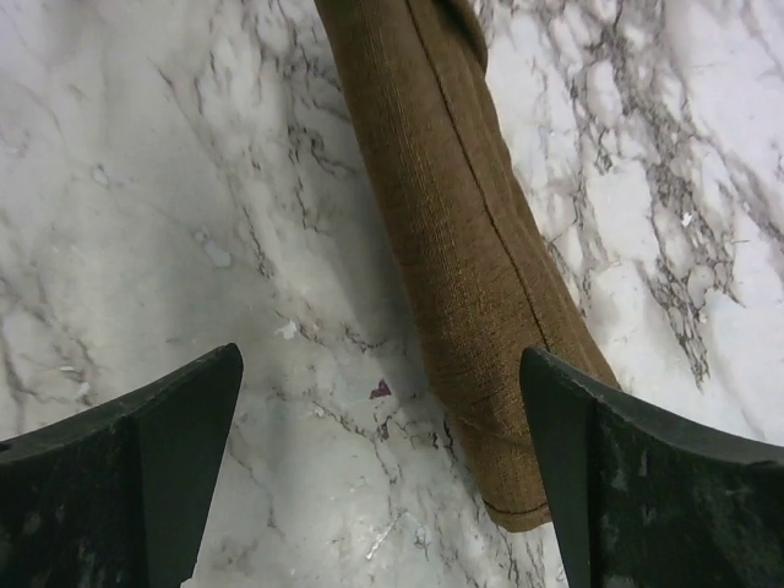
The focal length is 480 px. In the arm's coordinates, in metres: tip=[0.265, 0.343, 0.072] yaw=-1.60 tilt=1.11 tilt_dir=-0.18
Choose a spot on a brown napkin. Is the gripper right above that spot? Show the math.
Brown napkin: at (488, 294)
Going straight down, the gripper lands at: (345, 372)
Gap right in the image: about 0.042 m
Gap up in the image: about 0.025 m
Image right, in the arm's axes = (cos(yaw), sin(yaw)) = (cos(-1.60), sin(-1.60)) = (-0.029, -1.000)
Image up, in the arm's axes = (-sin(yaw), cos(yaw)) = (1.000, -0.029)
Move = gap right * image right + gap up * image up = 0.042 * (-0.029, -1.000) + 0.025 * (1.000, -0.029) = (0.024, -0.043) m
New position = tip + move = (0.265, 0.343) + (0.024, -0.043) = (0.289, 0.300) m
Distance to move = sqrt(0.024^2 + (-0.043)^2) = 0.049 m
Lined up (within 0.02 m)? 0.049 >= 0.02, so no
